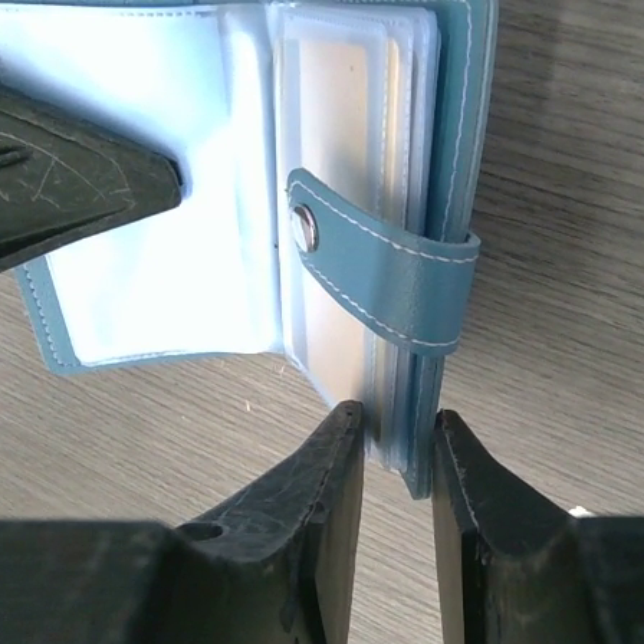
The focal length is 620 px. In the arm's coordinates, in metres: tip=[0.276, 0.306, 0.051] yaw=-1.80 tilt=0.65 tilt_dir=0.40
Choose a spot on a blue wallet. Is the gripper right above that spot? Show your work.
Blue wallet: at (309, 104)
Going straight down, the gripper lands at: (396, 417)
Error right in the image ≈ -0.026 m
Error up in the image ≈ 0.070 m
Image right, in the arm's axes = (cos(yaw), sin(yaw)) = (cos(-1.80), sin(-1.80)) = (-0.227, -0.974)
Image up, in the arm's axes = (-sin(yaw), cos(yaw)) = (0.974, -0.227)
Move = error right · image right + error up · image up = -0.026 · (-0.227, -0.974) + 0.070 · (0.974, -0.227) = (0.074, 0.009) m
Goal = tip + move = (0.276, 0.306) + (0.074, 0.009) = (0.350, 0.315) m
Distance to move = √(0.074² + 0.009²) = 0.075 m
Lined up (within 0.02 m)? 0.075 ≥ 0.02, so no
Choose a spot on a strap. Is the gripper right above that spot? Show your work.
Strap: at (394, 273)
Going straight down, the gripper lands at: (396, 417)
Error right in the image ≈ 0.010 m
Error up in the image ≈ 0.041 m
Image right, in the arm's axes = (cos(yaw), sin(yaw)) = (cos(-1.80), sin(-1.80)) = (-0.227, -0.974)
Image up, in the arm's axes = (-sin(yaw), cos(yaw)) = (0.974, -0.227)
Move = error right · image right + error up · image up = 0.010 · (-0.227, -0.974) + 0.041 · (0.974, -0.227) = (0.038, -0.019) m
Goal = tip + move = (0.276, 0.306) + (0.038, -0.019) = (0.314, 0.287) m
Distance to move = √(0.038² + (-0.019)²) = 0.042 m
Lined up (within 0.02 m)? 0.042 ≥ 0.02, so no
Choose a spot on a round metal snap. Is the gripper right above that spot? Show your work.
Round metal snap: at (301, 214)
Going straight down, the gripper lands at: (396, 417)
Error right in the image ≈ -0.016 m
Error up in the image ≈ 0.049 m
Image right, in the arm's axes = (cos(yaw), sin(yaw)) = (cos(-1.80), sin(-1.80)) = (-0.227, -0.974)
Image up, in the arm's axes = (-sin(yaw), cos(yaw)) = (0.974, -0.227)
Move = error right · image right + error up · image up = -0.016 · (-0.227, -0.974) + 0.049 · (0.974, -0.227) = (0.051, 0.004) m
Goal = tip + move = (0.276, 0.306) + (0.051, 0.004) = (0.327, 0.310) m
Distance to move = √(0.051² + 0.004²) = 0.051 m
Lined up (within 0.02 m)? 0.051 ≥ 0.02, so no
